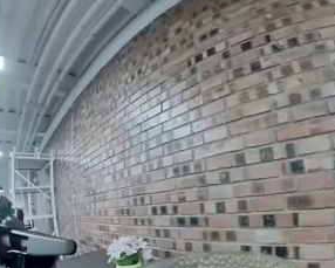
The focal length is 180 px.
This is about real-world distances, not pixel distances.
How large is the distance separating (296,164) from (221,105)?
0.385 meters

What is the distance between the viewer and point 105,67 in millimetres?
1715

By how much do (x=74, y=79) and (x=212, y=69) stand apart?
8.141ft

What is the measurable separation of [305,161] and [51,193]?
10.126 ft

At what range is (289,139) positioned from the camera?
0.511m

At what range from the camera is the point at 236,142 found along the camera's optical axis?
2.139 feet

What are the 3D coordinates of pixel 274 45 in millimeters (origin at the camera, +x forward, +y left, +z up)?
(635, -397, 387)

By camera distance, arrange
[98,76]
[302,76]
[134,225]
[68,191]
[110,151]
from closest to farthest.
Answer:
1. [302,76]
2. [134,225]
3. [110,151]
4. [98,76]
5. [68,191]

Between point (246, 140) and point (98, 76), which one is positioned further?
point (98, 76)

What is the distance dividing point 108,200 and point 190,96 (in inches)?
36.96

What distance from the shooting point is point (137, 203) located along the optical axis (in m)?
1.004

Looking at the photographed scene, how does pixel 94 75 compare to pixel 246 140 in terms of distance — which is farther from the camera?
pixel 94 75

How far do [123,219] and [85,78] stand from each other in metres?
1.692

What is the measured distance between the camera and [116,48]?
5.350 ft

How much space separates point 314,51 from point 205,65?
473 mm

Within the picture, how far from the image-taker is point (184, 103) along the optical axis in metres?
0.891

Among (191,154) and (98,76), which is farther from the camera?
(98,76)

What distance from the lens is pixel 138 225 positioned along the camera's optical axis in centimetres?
96.7

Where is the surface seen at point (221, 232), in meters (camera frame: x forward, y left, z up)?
(0.596, -0.207, -0.384)

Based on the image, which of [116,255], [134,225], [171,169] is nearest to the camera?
[116,255]

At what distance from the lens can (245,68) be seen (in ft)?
2.303

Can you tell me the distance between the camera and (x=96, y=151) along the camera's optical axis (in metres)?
1.503

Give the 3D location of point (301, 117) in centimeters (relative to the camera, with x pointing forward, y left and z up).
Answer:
(50.1, -43.6, 8.4)
